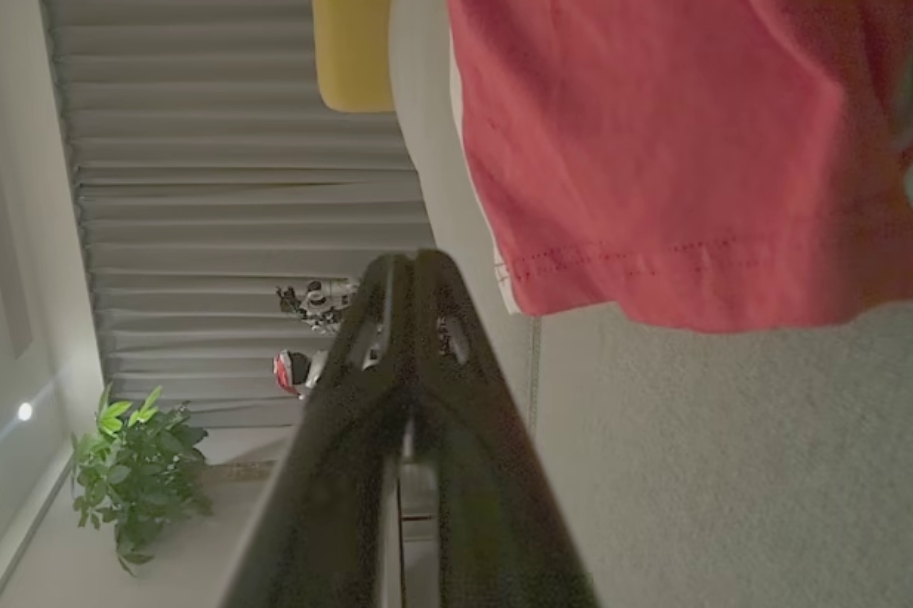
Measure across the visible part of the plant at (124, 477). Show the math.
Physical size ≈ 70.8 cm
Edge pixels: (78, 513), (191, 426)
Apparent size = √((191 - 78)² + (513 - 426)²) = 143 px
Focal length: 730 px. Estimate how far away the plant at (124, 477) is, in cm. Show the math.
Distance = focal length × physical size / apparent size = 730 × 70.8 / 143 = 361.4 cm
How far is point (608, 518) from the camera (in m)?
0.334
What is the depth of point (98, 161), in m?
4.006
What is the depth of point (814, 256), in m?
0.117
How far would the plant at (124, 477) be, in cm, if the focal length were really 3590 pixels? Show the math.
Distance = focal length × physical size / apparent size = 3590 × 70.8 / 143 = 1777.4 cm
